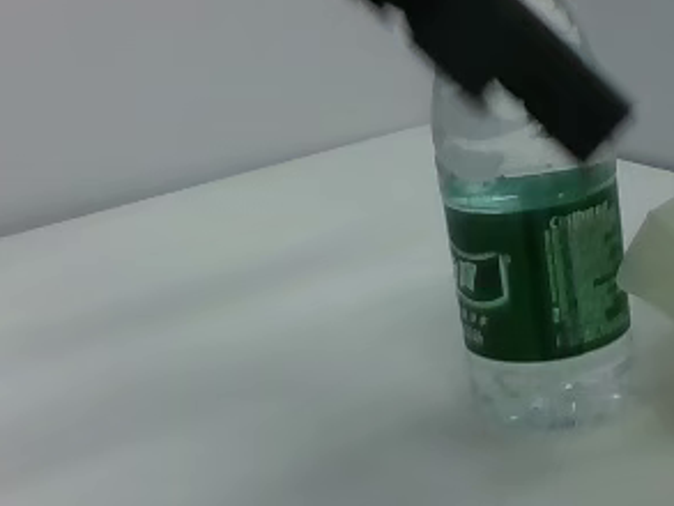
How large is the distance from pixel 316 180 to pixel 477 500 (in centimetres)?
44.9

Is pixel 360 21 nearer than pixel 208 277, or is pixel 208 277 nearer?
pixel 208 277

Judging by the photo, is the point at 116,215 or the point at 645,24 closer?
the point at 645,24

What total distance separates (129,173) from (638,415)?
0.485 m

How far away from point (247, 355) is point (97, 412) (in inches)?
2.72

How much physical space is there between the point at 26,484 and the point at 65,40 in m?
0.404

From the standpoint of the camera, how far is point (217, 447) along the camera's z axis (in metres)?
0.510

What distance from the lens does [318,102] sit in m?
0.926

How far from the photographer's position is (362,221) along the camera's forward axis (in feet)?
2.490

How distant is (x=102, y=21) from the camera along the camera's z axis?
2.818ft

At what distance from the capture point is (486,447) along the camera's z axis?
472mm

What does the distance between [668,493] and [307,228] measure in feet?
1.236

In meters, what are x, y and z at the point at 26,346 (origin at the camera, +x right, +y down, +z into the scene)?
(-0.142, 0.043, 0.654)

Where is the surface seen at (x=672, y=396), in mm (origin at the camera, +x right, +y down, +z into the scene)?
(119, 51, 484)

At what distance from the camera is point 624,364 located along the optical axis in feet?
1.563

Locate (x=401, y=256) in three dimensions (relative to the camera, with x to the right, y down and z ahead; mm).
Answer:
(32, 2, 689)

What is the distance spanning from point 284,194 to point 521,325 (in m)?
0.402

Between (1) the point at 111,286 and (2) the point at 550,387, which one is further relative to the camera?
(1) the point at 111,286

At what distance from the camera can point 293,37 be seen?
0.908 m

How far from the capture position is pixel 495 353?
46.9 cm

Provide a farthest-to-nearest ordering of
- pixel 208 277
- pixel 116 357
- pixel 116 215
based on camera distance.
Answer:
pixel 116 215 → pixel 208 277 → pixel 116 357

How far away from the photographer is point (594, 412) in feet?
1.551

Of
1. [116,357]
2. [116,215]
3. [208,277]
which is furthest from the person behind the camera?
[116,215]
